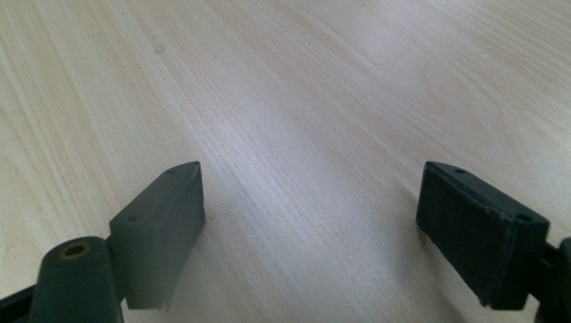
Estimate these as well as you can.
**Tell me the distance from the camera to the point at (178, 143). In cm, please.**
12.1 cm

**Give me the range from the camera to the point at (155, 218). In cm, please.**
6.3 cm

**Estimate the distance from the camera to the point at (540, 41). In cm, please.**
14.9 cm

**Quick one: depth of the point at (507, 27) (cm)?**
15.5 cm

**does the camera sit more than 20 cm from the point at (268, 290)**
Nope

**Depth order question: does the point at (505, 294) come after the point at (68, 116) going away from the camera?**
Nope

